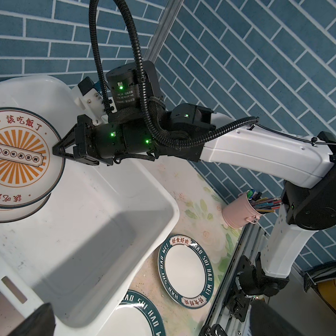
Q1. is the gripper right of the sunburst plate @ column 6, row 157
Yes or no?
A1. Yes.

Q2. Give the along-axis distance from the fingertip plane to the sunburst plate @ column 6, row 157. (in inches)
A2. 11.7 inches.

